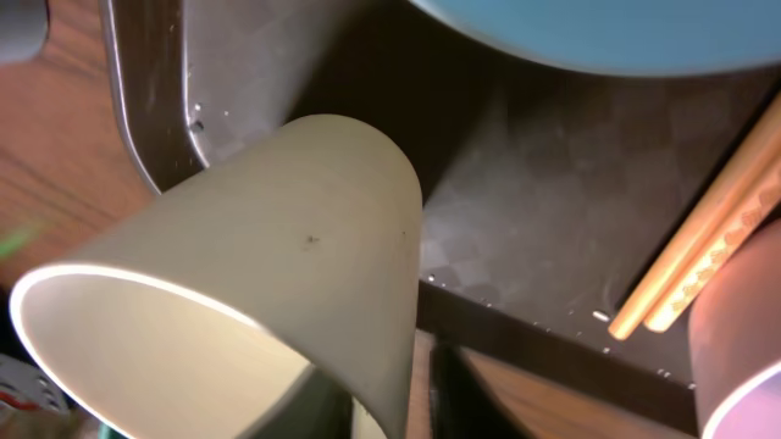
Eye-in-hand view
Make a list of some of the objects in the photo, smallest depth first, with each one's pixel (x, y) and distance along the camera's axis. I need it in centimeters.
1. blue bowl: [646, 38], 9.5 cm
2. gray object: [547, 192], 12.5 cm
3. gray object: [23, 381], 25.9 cm

